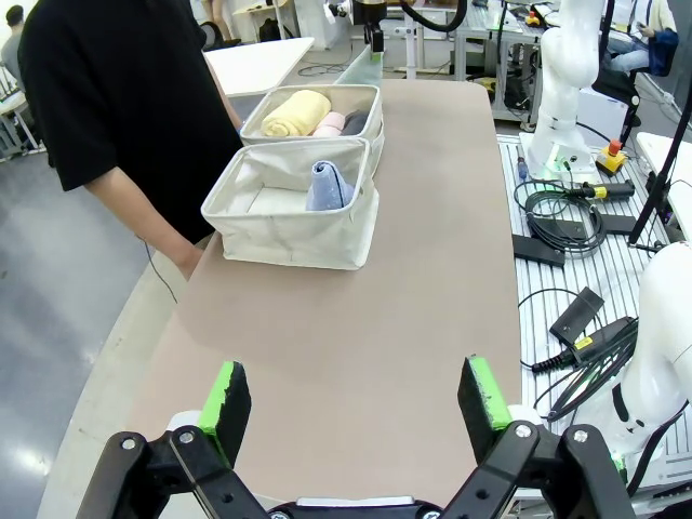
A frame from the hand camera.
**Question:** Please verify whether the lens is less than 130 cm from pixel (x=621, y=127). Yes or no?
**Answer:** No.

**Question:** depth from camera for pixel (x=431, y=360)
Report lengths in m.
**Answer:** Approximately 0.564 m.

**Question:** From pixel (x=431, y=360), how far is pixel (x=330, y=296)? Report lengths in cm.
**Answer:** Approximately 20.1 cm.

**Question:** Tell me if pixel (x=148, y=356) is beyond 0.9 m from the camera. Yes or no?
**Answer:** Yes.

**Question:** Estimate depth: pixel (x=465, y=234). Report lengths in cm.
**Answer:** Approximately 71.5 cm.

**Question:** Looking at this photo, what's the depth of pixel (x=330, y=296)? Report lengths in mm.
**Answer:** Approximately 657 mm.

